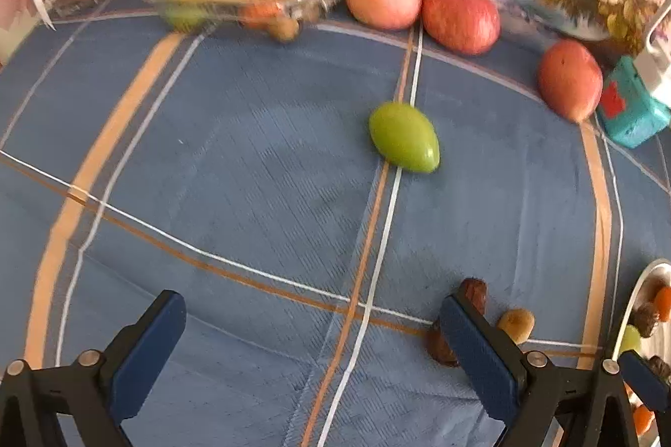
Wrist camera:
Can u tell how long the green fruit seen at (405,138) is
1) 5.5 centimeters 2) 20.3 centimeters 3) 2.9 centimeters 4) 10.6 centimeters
1
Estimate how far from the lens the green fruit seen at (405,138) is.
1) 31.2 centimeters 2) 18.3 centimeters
2
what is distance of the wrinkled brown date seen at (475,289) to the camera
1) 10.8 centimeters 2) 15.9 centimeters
2
